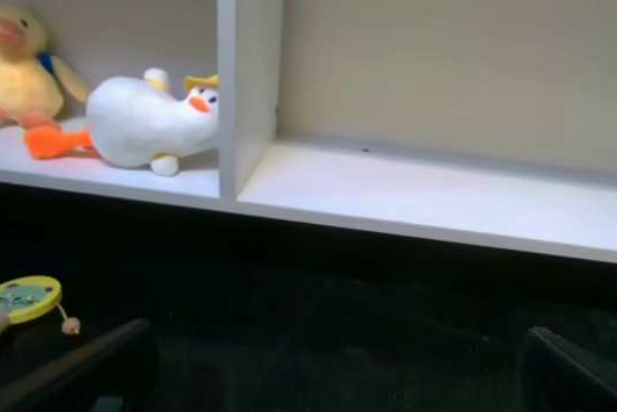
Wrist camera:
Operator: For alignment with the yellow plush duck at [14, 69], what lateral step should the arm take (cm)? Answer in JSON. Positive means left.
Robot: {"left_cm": 32.0}
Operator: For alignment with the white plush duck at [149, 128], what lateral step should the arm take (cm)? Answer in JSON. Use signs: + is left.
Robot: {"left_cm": 15.8}
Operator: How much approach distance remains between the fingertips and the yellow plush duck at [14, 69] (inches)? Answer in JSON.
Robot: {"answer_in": 12.2}
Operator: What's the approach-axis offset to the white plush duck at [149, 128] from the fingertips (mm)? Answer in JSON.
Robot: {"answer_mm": 229}
